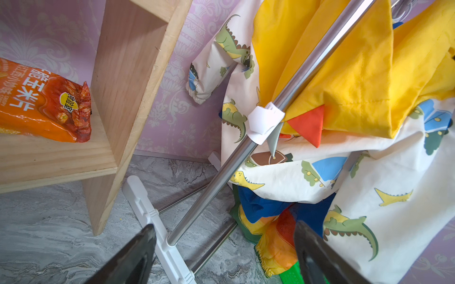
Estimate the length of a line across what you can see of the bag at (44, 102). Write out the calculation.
Actual span ≈ 9.0 cm
Opposite edges: (39, 136), (49, 71)
Apparent span = √((49 - 39)² + (136 - 71)²) = 66 px
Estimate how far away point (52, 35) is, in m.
0.319
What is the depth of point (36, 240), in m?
0.290
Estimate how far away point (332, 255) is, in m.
0.068
